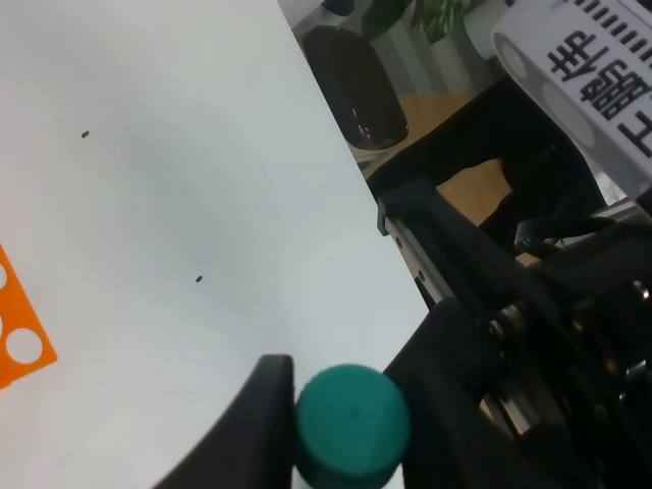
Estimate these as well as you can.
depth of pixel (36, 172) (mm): 375
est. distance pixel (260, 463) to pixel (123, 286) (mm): 332
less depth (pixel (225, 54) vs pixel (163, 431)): pixel (163, 431)
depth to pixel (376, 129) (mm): 1359
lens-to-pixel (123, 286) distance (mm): 392
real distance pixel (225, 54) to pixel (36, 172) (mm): 259
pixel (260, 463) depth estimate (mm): 83
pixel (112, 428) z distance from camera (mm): 350
